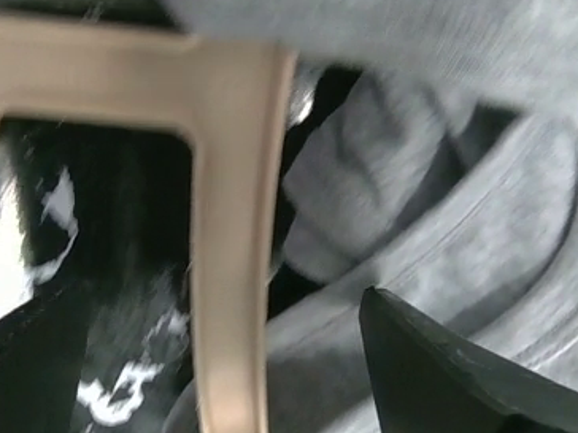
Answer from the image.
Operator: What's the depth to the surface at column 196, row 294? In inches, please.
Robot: 5.0 inches
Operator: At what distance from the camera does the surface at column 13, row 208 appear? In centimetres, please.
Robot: 14.7 centimetres
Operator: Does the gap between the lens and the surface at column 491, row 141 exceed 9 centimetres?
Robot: Yes
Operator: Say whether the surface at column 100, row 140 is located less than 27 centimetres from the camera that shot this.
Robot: Yes
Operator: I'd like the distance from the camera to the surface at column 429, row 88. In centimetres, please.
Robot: 12.7 centimetres
